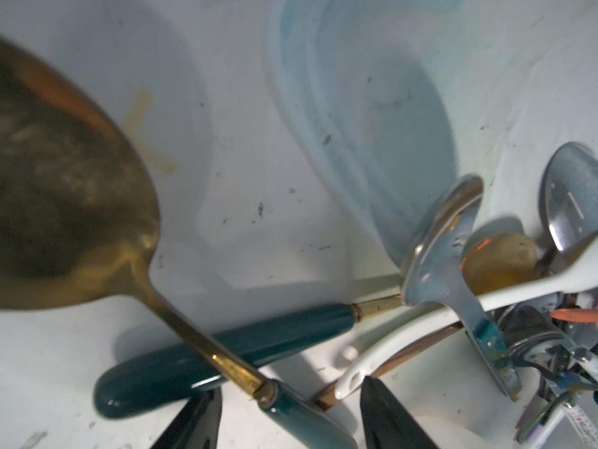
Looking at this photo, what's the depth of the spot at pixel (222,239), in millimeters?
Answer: 75 mm
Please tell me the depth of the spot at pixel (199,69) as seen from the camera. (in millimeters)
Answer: 61 mm
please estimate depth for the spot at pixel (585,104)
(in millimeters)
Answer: 116 mm
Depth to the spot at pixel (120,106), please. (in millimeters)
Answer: 57 mm
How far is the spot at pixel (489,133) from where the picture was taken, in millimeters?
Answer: 101 mm
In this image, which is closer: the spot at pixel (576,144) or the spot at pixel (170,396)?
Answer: The spot at pixel (170,396)
